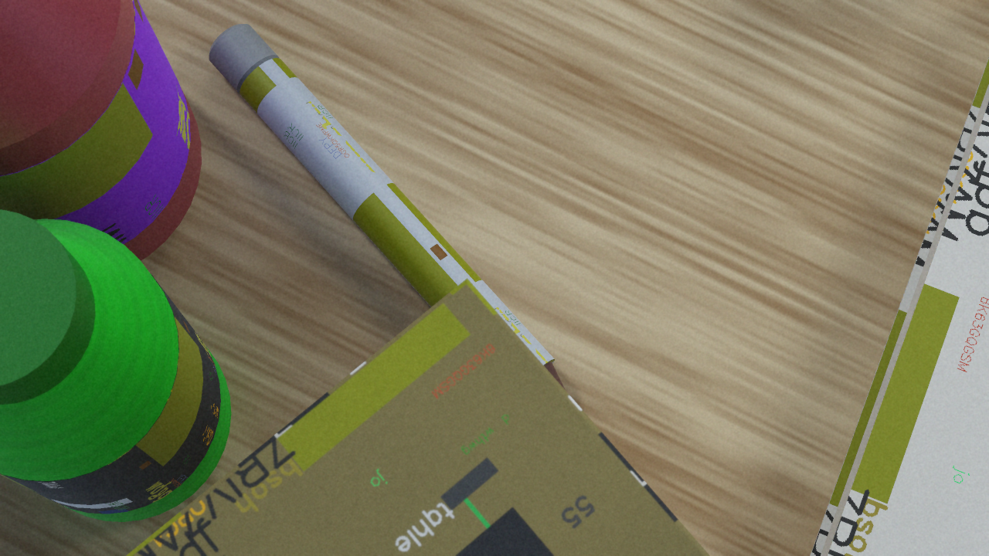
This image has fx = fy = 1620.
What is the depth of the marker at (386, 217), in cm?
36.0
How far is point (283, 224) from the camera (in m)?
0.37
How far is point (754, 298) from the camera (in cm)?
36.9
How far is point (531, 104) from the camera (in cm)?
38.2
